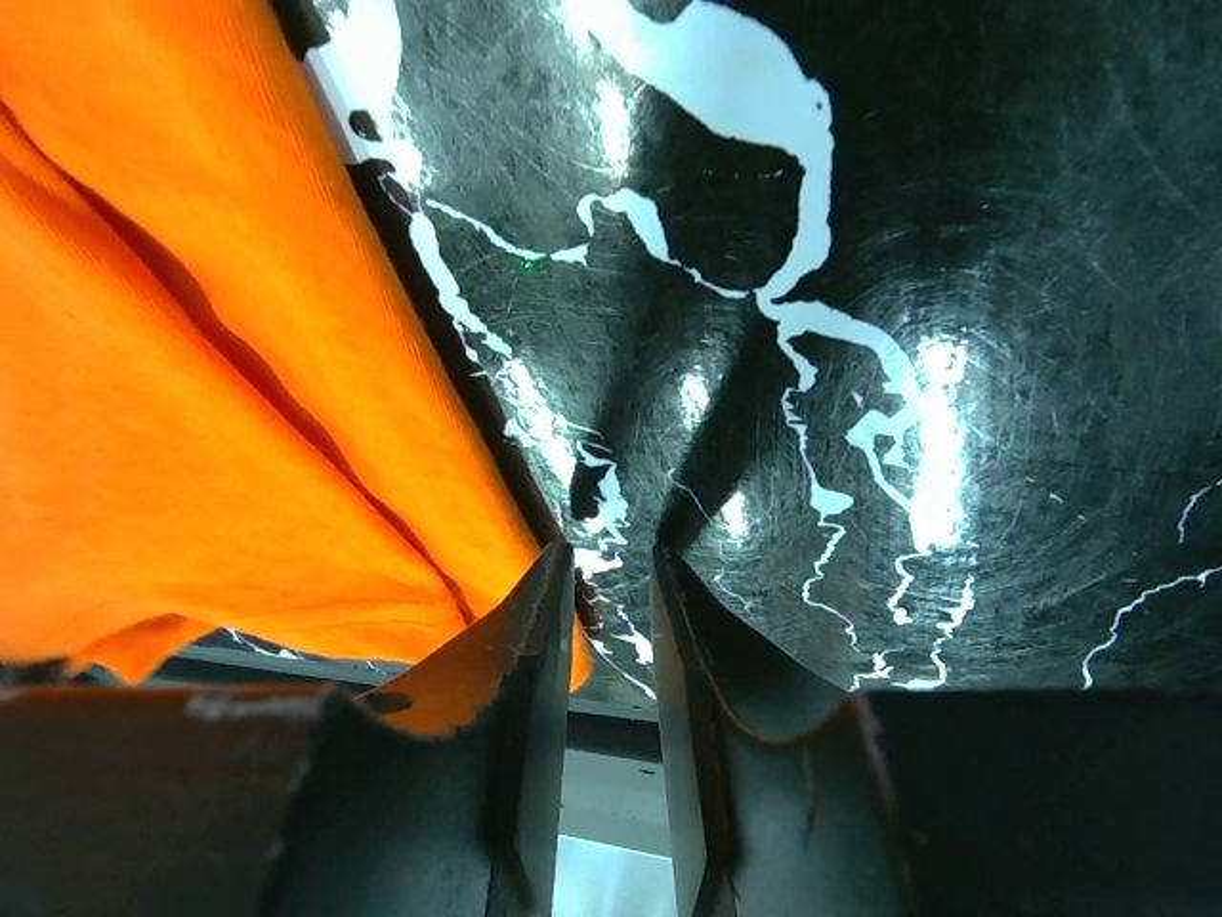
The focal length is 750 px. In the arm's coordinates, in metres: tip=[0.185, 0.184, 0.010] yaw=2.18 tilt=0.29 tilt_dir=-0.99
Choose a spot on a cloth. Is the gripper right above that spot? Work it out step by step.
Cloth: pixel (174, 383)
Where the gripper would land: (616, 544)
Error right in the picture ≈ -0.074 m
Error up in the picture ≈ 0.039 m
Picture right, in the arm's axes = (cos(yaw), sin(yaw)) = (cos(2.18), sin(2.18)) = (-0.572, 0.820)
Picture up, in the arm's axes = (-sin(yaw), cos(yaw)) = (-0.820, -0.572)
Move = error right * picture right + error up * picture up = -0.074 * (-0.572, 0.820) + 0.039 * (-0.820, -0.572) = (0.010, -0.083) m
Target = tip + move = (0.185, 0.184) + (0.010, -0.083) = (0.195, 0.101) m
Length of the move = sqrt(0.010^2 + (-0.083)^2) = 0.084 m
Lined up (within 0.02 m)? 0.084 >= 0.02, so no
